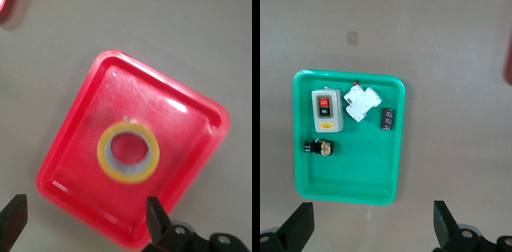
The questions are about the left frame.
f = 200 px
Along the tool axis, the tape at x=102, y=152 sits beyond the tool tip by 8.8 in.
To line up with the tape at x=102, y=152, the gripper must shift right.
